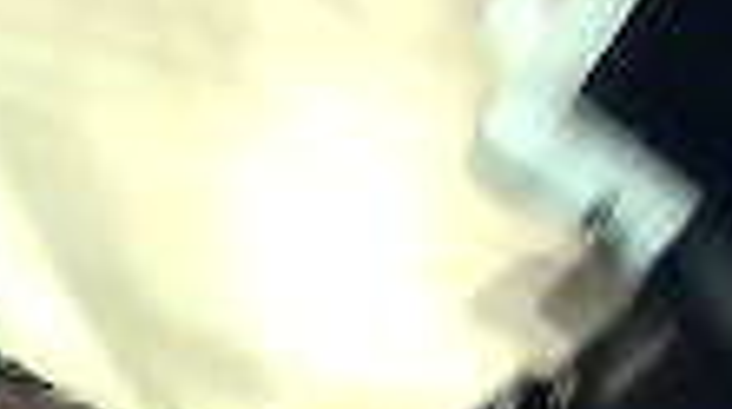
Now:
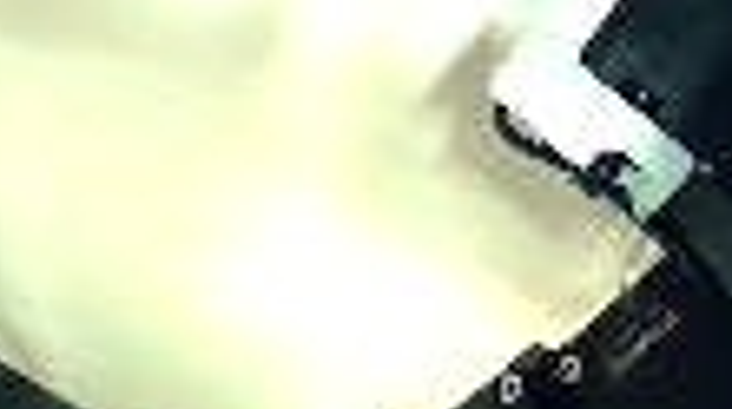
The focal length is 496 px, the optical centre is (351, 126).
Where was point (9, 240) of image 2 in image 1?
[302, 400]
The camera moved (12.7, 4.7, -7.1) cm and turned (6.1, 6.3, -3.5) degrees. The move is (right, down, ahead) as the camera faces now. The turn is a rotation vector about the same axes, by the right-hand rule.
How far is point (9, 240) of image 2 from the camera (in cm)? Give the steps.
Same point in image 1: (302, 400)
Lens distortion: too large to triangulate
Depth by eye: about 20.6 cm
